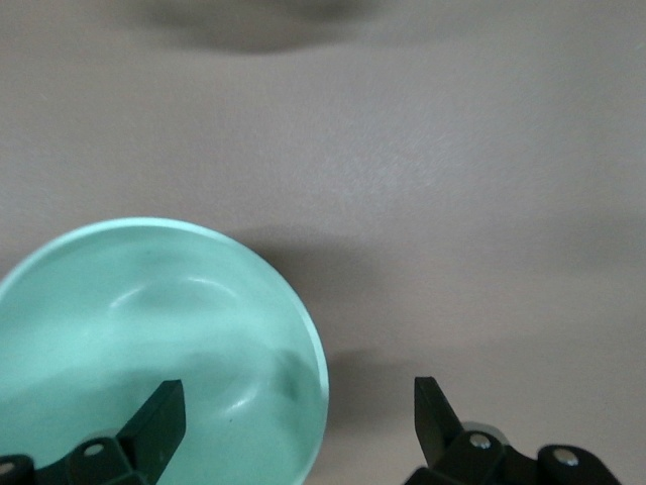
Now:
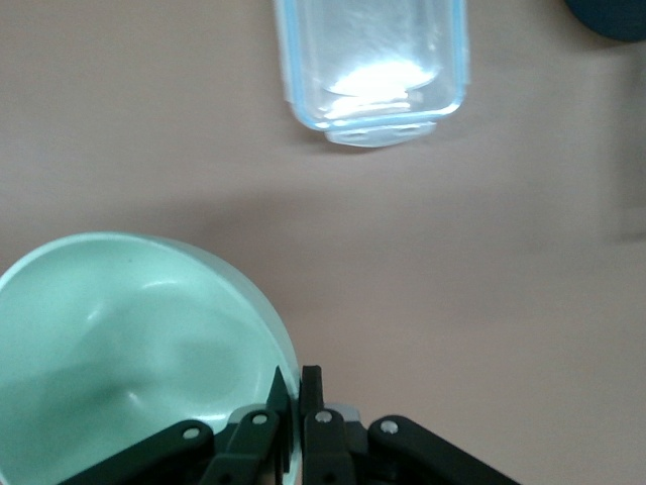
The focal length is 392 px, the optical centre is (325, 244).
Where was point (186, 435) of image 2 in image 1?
on the gripper
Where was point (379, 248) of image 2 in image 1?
[280, 240]
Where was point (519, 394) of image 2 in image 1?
out of view
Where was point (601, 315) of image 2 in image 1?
out of view
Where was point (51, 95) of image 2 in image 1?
out of view
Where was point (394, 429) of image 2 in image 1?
on the gripper
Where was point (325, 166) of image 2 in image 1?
[179, 70]
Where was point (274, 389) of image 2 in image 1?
on the gripper
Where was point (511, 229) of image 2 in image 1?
[536, 219]
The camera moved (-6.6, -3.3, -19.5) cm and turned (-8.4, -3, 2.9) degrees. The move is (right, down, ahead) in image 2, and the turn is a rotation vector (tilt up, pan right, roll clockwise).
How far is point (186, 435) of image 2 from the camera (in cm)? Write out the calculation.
In image 1: it moves with the camera, so can't triangulate
Depth by eye ≈ 10.7 cm
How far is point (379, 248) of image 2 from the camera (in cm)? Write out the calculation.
In image 1: (280, 240)
Lens distortion: small
Without the rotation = (280, 240) rotated by (8.4, 3, -2.9) degrees = (299, 184)
Parallax in x = 299 - 379 = -80 px
Pixels from centre = 299 - 325 = -26 px
Depth = (focal length * move right - pixels from centre * move ahead) / parallax = (392 * (-6.6) - (-26) * (-19.5)) / (-80) = (-2587.2 - 507) / (-80) = -3094.2 / (-80) = 38.7 cm
